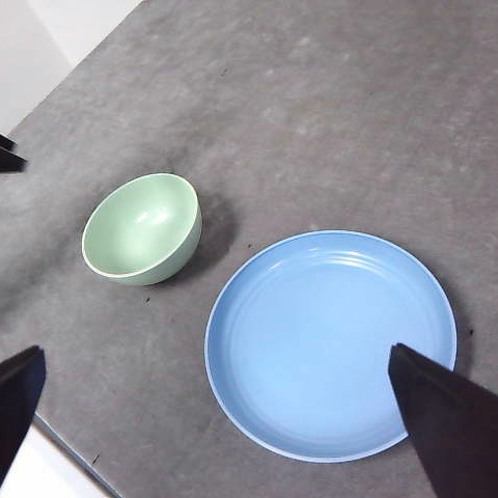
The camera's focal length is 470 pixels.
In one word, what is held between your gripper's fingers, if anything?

Nothing

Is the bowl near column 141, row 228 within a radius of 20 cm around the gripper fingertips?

No

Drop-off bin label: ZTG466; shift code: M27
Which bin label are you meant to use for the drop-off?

The drop-off bin label is ZTG466.

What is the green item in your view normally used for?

Holding food such as soup or cereal

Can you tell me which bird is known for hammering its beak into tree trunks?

The woodpecker

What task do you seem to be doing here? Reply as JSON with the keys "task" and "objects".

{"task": "handling or arranging dishes on a table", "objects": ["green bowl", "blue plate"]}

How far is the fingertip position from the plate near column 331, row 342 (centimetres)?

Approximately 28.9 cm

